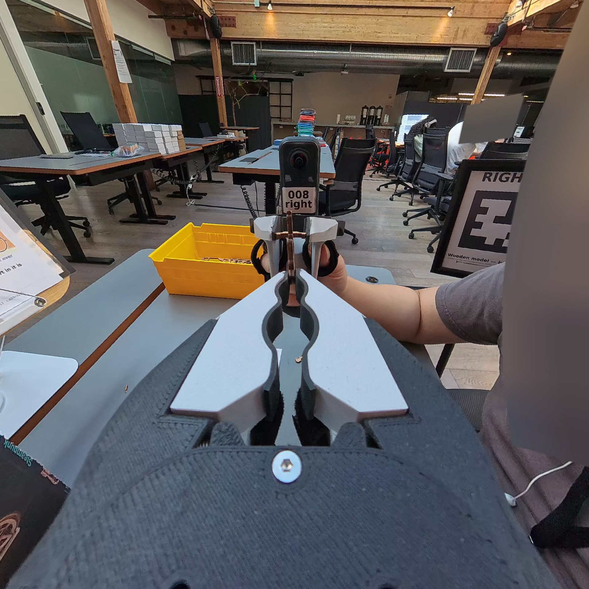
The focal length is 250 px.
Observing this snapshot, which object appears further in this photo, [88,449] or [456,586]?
[88,449]

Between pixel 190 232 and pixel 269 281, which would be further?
pixel 190 232

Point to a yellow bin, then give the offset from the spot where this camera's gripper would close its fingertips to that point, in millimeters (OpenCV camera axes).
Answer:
(204, 271), offset (-190, -35, 368)

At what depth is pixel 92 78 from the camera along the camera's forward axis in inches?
178.62

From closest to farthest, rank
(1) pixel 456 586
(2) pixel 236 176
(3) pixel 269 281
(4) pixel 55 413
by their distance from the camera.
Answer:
(1) pixel 456 586
(3) pixel 269 281
(4) pixel 55 413
(2) pixel 236 176

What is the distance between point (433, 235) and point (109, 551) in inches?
138.58

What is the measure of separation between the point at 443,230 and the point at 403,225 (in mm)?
2903

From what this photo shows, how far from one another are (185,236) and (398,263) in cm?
215.7

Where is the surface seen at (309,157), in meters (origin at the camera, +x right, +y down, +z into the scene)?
(0.017, -0.148, 0.267)

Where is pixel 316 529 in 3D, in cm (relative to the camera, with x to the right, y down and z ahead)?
(0.4, 4.0, 4.2)

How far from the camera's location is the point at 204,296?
573mm

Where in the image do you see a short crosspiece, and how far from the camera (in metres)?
(288, 235), 0.154 metres

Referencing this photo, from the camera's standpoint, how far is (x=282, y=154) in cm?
26.6

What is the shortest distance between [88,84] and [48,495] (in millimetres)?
6810

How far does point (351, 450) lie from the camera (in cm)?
5.3

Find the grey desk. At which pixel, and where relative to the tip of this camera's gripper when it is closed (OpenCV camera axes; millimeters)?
(95, 318), offset (-401, 64, 346)

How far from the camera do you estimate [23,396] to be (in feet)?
1.169

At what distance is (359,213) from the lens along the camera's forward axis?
3.661 meters

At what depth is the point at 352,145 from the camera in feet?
6.763

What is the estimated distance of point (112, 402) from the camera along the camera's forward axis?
35.8cm
